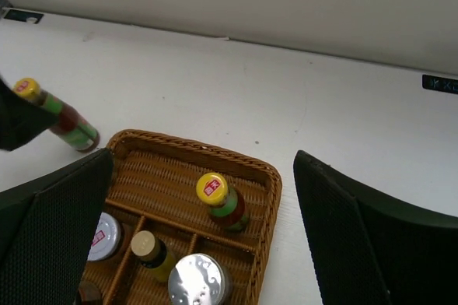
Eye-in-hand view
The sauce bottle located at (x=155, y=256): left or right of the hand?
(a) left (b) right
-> a
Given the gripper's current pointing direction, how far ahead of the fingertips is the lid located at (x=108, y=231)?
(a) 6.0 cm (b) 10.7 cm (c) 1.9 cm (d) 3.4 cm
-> a
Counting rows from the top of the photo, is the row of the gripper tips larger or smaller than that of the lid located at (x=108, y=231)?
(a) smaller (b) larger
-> a
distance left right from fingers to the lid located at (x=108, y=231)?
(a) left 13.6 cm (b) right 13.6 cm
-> a
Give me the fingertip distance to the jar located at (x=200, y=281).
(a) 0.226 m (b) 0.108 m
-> a
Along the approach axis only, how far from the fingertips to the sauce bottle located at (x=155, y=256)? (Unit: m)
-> 0.020 m
